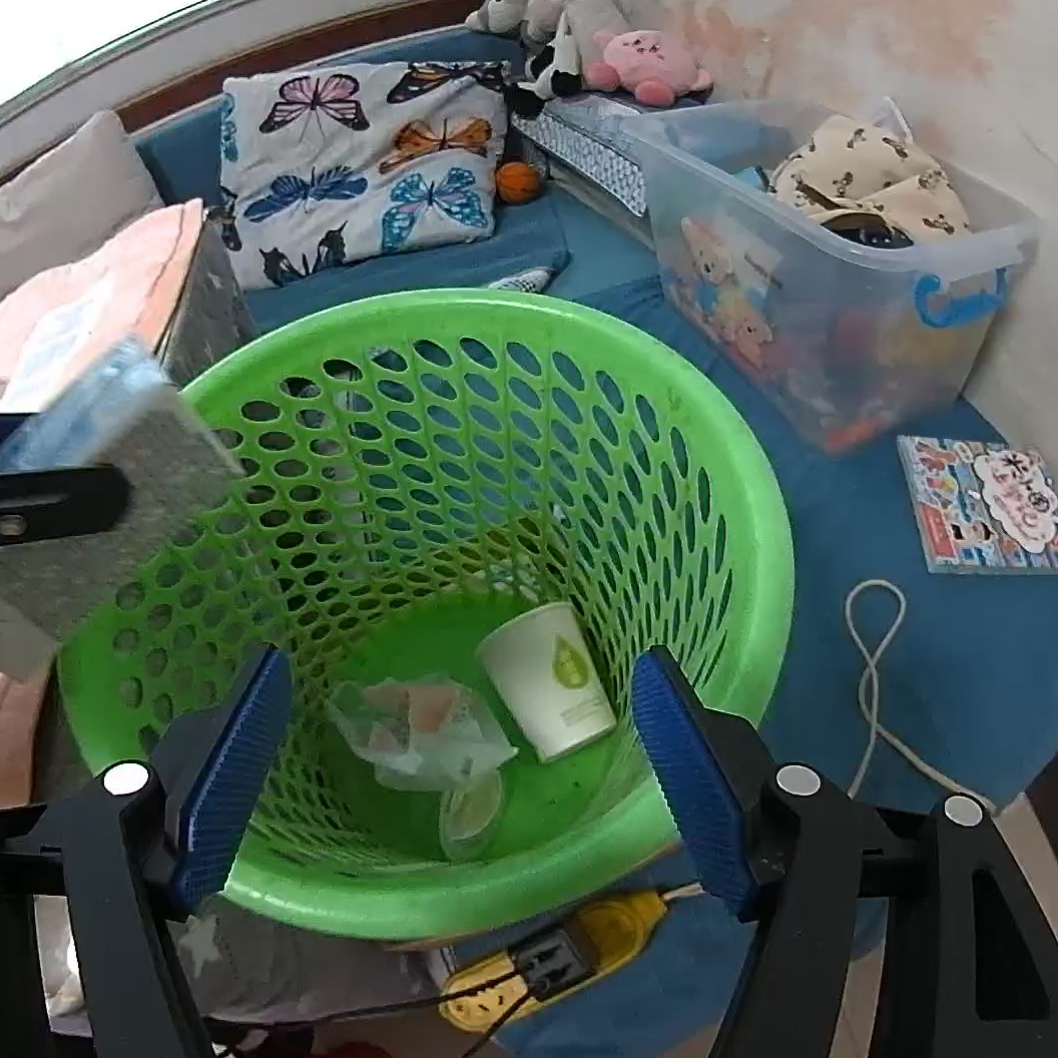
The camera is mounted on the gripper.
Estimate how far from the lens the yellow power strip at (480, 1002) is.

roughly 27.3 centimetres

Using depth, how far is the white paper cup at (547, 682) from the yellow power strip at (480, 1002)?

roughly 20.7 centimetres

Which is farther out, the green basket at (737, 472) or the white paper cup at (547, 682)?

the white paper cup

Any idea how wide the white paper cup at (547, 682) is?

roughly 5.8 centimetres

